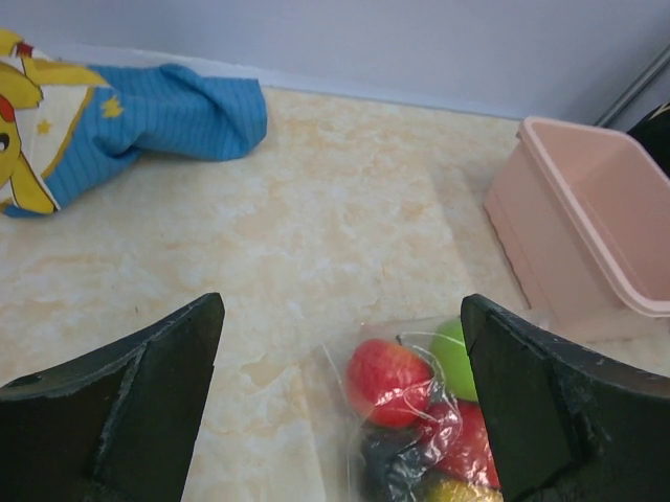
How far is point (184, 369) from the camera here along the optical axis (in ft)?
0.371

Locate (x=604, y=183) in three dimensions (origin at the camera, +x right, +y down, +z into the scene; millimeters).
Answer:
(406, -105, 622)

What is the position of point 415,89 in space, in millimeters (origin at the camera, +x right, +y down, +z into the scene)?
(140, -305, 767)

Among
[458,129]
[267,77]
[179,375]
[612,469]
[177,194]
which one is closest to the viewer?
[612,469]

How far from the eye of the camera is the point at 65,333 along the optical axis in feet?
1.186

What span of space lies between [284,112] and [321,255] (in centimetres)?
26.8

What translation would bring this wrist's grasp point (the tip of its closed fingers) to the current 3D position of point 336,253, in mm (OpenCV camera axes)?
(-6, -17, 353)

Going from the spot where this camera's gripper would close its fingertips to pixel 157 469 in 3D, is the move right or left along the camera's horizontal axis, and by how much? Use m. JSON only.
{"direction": "left", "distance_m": 0.045}

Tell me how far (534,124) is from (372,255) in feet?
0.935

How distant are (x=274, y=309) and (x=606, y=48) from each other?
81.3 cm

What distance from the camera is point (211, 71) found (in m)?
0.640

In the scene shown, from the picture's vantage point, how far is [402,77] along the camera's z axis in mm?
739

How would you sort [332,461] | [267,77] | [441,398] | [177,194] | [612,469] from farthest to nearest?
[267,77] > [177,194] > [332,461] > [441,398] > [612,469]

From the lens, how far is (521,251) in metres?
0.539

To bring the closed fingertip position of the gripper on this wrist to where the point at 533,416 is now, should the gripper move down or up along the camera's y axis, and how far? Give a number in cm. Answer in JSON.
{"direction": "down", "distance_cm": 1.9}

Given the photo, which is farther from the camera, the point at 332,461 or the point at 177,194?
the point at 177,194

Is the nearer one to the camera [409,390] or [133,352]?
[133,352]

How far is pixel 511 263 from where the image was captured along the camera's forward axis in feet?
1.883

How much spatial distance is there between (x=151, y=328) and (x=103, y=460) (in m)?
0.036

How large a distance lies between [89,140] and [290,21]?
0.372 meters

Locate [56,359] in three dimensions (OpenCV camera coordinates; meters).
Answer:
(-0.245, 0.093, 0.348)

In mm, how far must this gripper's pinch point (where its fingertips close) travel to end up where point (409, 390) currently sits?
225

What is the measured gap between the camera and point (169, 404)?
10.4 centimetres

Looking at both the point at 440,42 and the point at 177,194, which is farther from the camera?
the point at 440,42

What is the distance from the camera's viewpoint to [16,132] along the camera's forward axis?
0.391 meters

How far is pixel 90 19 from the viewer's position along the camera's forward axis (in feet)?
1.839

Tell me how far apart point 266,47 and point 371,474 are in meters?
0.611
